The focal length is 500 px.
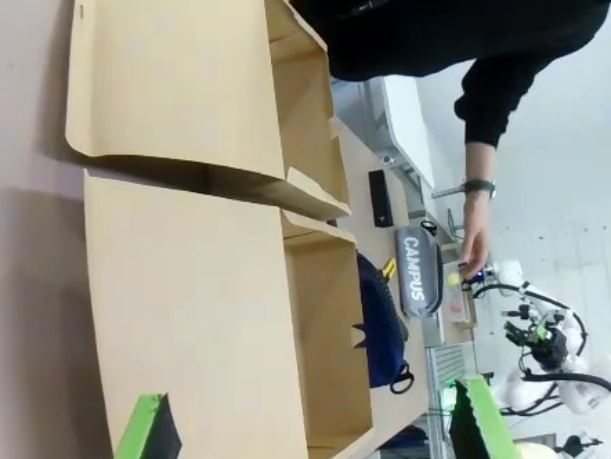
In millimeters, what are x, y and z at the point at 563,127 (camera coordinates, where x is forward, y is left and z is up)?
(3468, -1977, 809)

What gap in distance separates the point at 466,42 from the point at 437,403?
157.9 cm

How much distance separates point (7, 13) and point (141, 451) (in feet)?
1.072

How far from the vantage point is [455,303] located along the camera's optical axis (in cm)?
231.2

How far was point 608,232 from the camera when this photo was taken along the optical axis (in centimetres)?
334.7

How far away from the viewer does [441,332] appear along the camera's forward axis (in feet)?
6.885

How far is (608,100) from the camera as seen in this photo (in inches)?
123.05

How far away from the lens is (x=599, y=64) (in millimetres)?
2800

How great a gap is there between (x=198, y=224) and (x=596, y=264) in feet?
12.344

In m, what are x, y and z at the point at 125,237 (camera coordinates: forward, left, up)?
(0.283, 0.106, -0.004)

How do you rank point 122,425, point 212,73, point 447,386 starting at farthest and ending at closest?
point 447,386 → point 212,73 → point 122,425

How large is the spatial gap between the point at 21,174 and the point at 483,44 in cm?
79.3

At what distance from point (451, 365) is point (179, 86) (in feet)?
7.231

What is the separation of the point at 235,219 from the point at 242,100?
112mm

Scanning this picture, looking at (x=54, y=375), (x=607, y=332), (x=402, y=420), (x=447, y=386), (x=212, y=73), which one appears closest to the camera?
(x=54, y=375)

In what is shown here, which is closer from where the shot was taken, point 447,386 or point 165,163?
point 165,163

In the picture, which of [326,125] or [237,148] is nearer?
[237,148]

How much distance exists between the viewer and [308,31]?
1.950 feet

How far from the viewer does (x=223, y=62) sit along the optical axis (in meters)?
0.413

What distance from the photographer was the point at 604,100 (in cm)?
312.5

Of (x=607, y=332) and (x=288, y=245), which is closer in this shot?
(x=288, y=245)

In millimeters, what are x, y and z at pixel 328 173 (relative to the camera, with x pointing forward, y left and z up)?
(626, -28, 70)

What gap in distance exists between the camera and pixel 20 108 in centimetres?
29.6
